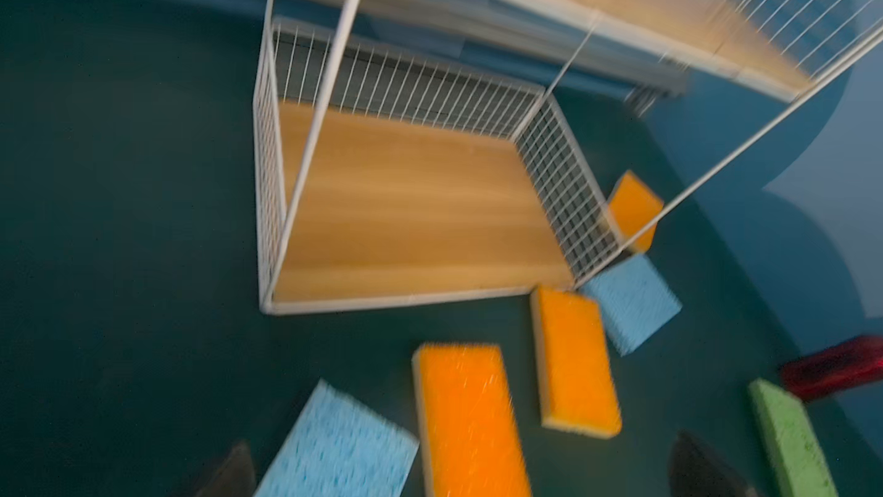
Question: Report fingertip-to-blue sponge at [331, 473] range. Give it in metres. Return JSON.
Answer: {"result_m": 0.189}

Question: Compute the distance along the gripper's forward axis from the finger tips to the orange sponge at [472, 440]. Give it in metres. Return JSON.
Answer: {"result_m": 0.132}

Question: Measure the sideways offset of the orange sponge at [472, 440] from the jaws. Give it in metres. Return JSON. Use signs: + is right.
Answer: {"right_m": 0.011}

